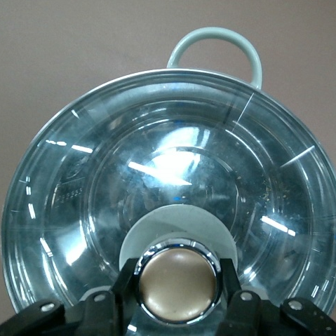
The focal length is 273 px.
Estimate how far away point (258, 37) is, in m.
0.320
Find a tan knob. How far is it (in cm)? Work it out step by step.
Position in the image: (177, 287)
Edge pixels: (139, 284), (216, 284)
Size in the image = 216 − 139 = 77 px
Actual size ≈ 3.8 cm
Depth = focal length × actual size ÷ size in the image = 273 × 3.8 ÷ 77 = 13.5 cm
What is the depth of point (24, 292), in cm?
19.1
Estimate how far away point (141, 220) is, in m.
0.162
